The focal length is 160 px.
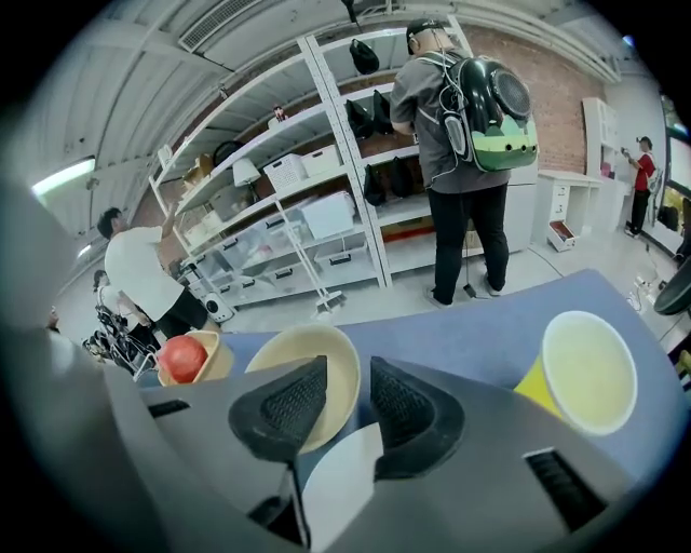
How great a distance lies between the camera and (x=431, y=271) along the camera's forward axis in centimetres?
137.3

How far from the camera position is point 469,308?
0.563ft

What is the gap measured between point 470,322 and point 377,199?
3.325 feet

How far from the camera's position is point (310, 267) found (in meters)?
1.16

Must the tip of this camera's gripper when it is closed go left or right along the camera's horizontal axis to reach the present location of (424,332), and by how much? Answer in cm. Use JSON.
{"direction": "right", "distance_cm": 9.4}

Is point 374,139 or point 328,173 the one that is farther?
point 374,139

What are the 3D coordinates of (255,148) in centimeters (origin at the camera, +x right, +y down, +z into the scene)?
(-66.4, -92.6, 88.4)

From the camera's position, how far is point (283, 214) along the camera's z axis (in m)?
0.97

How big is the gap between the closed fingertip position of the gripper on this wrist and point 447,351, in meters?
0.12

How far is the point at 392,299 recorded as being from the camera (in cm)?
128.3

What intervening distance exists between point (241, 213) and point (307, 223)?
1.978ft

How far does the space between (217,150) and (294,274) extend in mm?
1209

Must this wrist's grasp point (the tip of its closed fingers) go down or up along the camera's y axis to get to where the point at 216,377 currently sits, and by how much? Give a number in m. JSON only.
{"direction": "down", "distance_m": 0.091}

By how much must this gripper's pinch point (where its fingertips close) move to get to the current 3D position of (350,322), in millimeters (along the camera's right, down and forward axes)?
(20, 288, 1127)

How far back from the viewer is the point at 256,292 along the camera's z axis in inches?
61.83

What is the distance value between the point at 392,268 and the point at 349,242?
421mm

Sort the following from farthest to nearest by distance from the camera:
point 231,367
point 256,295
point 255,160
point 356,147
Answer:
point 256,295
point 255,160
point 356,147
point 231,367

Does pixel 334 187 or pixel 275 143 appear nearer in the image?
pixel 275 143

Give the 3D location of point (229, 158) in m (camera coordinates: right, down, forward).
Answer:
(-0.875, -0.883, 0.874)

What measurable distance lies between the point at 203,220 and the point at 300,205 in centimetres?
102.7

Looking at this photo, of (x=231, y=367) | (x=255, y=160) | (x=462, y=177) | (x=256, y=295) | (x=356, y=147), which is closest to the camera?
(x=231, y=367)

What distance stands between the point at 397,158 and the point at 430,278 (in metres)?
0.96

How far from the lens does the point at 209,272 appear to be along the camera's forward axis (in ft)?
5.00

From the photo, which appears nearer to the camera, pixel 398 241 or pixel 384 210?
pixel 384 210

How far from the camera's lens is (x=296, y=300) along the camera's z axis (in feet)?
5.49

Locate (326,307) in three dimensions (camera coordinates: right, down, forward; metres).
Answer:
(-0.181, 0.238, 1.316)

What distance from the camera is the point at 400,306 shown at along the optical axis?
47.67 inches
